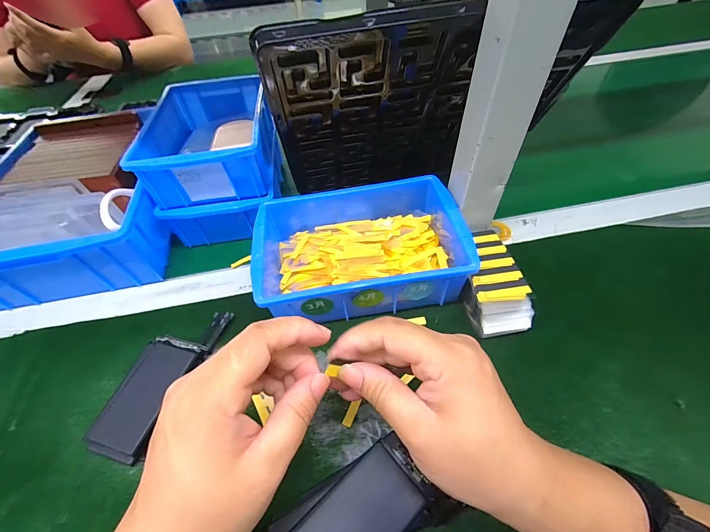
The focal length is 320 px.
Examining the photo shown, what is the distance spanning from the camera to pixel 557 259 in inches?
13.67

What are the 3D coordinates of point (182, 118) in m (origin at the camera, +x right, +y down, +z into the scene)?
(-0.238, -0.203, 0.435)

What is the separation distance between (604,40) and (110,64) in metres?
0.925

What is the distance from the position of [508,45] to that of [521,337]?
231mm

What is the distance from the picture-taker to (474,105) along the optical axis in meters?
0.255

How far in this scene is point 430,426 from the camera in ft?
0.484

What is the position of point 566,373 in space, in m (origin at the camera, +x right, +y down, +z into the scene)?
(0.180, 0.091, 0.268)

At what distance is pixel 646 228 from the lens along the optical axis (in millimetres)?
368

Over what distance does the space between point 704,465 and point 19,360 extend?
58.6 centimetres

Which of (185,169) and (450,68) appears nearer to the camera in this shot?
(450,68)

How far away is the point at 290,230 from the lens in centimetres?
37.5

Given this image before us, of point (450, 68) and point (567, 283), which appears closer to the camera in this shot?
point (450, 68)

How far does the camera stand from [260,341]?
14.5 cm

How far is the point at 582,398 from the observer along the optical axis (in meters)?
0.255

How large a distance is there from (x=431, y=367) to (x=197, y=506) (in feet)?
0.369

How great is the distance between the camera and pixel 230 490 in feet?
0.423

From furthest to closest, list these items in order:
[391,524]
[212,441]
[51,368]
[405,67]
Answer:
[51,368] > [405,67] > [391,524] > [212,441]

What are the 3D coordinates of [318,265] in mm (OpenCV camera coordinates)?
(-38, 0, 328)

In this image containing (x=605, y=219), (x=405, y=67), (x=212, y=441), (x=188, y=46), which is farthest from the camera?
(x=188, y=46)

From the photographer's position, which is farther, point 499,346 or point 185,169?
point 185,169

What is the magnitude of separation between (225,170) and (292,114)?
0.092m

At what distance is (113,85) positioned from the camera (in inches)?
31.06

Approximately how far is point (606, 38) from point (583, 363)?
27.8 cm
